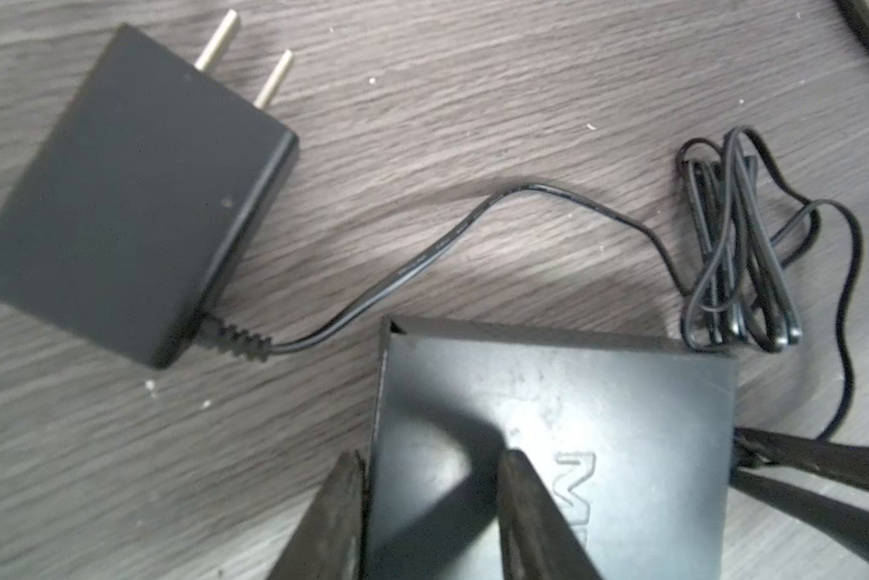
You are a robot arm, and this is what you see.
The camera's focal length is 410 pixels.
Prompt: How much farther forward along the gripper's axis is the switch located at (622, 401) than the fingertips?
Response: 0.4 in

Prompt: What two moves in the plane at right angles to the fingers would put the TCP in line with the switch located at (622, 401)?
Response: right by 1.8 in, then up by 0.5 in

